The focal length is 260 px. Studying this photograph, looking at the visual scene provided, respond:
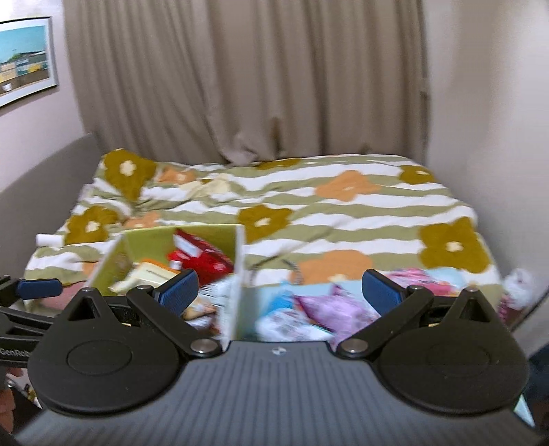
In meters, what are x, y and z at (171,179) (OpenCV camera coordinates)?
(-0.540, -0.173, 1.209)

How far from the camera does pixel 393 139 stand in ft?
4.580

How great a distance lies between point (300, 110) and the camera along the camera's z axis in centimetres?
131.9

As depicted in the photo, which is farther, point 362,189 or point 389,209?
point 362,189

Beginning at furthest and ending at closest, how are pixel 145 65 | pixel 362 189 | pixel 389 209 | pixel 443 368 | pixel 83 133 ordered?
pixel 83 133 > pixel 145 65 > pixel 362 189 > pixel 389 209 > pixel 443 368

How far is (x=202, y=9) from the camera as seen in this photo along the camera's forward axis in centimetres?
94.1

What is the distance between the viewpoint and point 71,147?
1.106m

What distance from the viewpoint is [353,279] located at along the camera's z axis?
67.8cm

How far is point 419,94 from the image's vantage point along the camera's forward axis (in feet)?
3.875

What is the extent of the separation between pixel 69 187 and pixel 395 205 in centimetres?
162.3

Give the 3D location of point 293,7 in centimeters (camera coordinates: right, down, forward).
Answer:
(8.1, -106.7, 100.3)

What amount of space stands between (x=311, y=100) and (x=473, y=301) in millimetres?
1397

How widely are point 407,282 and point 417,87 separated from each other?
131.7cm

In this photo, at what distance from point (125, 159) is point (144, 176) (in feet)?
0.470

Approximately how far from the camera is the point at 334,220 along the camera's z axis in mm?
898

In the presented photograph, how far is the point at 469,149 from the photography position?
91.8cm

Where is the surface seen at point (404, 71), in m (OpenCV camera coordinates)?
(0.729, -0.820, 1.172)

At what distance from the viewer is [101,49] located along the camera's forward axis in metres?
1.044

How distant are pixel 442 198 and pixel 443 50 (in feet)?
2.581

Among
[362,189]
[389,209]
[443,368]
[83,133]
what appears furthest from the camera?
[83,133]

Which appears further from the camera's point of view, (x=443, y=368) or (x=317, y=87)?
(x=317, y=87)

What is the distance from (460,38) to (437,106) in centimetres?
44.7

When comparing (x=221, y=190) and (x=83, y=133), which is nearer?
(x=221, y=190)
